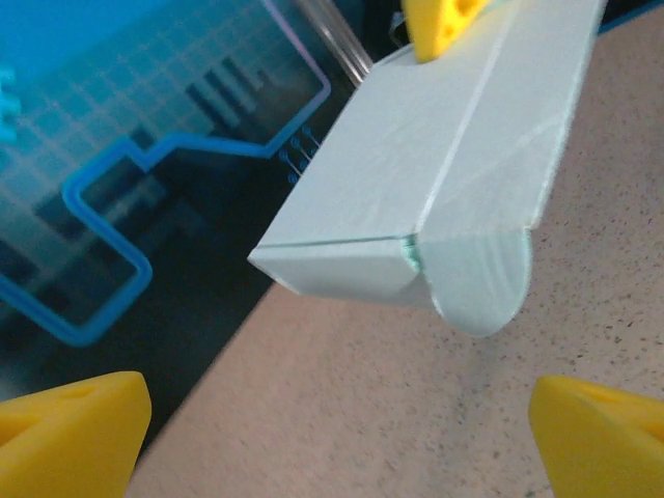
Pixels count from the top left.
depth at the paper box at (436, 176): 0.140 meters.
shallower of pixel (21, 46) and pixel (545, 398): Pixel (545, 398).
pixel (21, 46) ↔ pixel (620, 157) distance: 0.646 meters.
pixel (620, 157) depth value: 0.331 meters.
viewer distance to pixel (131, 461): 0.088 meters.
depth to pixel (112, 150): 0.521 meters.
